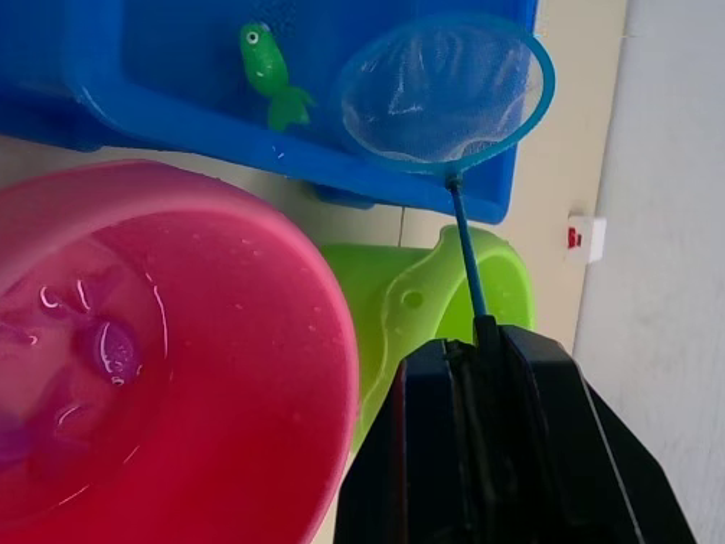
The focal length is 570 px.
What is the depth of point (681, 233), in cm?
62.7
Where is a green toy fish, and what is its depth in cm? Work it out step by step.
Location: (265, 67)
Edges: (249, 23), (295, 122)
Size in pixels = sqrt((295 - 249)^2 + (122 - 23)^2) = 109 px
Real size ≈ 3.8 cm
Depth = focal length * real size / size in pixels = 570 * 3.8 / 109 = 19.9 cm
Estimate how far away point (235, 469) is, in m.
0.19
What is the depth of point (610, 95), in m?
0.64
